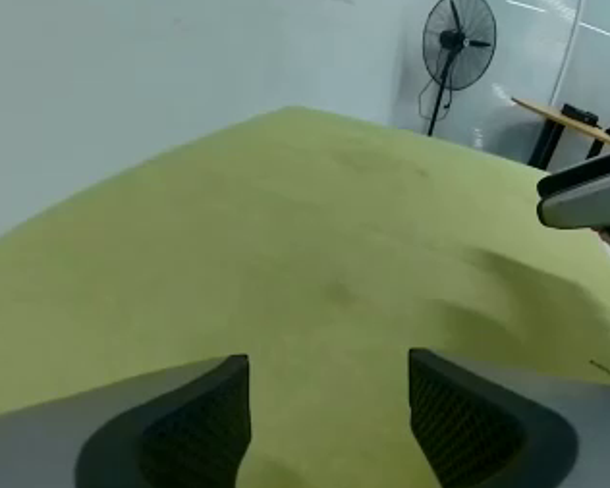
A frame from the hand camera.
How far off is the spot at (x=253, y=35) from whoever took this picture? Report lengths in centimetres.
Somewhere near 62.3 cm.
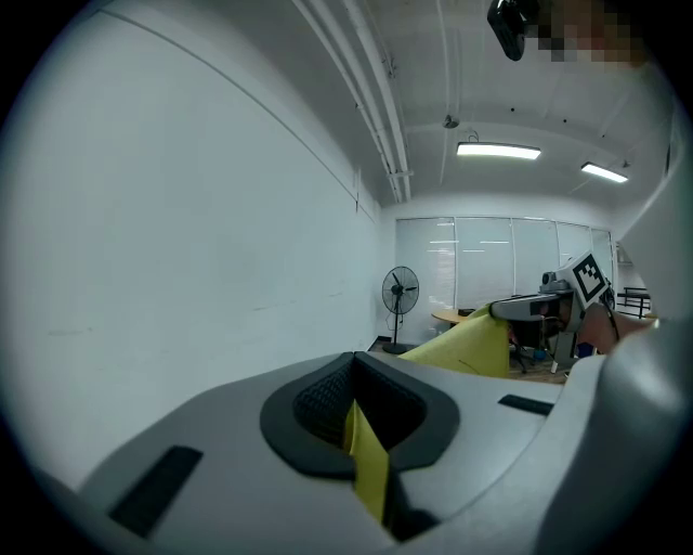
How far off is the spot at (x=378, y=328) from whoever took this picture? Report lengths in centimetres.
Somewhere near 286.2 cm.
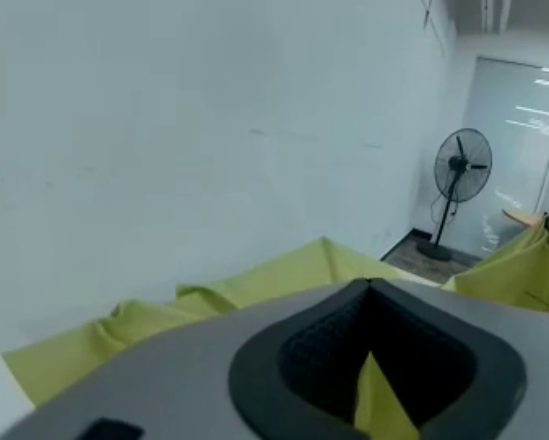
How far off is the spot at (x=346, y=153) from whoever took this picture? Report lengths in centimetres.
Somewhere near 106.1 cm.
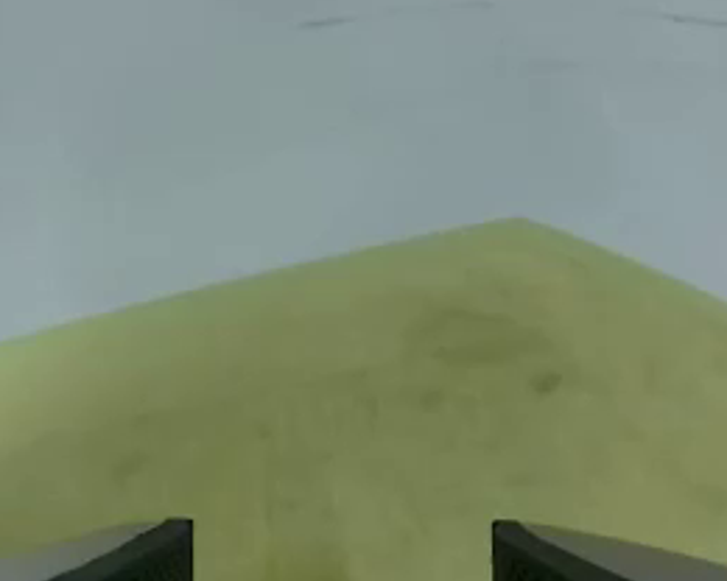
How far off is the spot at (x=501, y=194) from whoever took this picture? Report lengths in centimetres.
Somewhere near 72.0 cm.
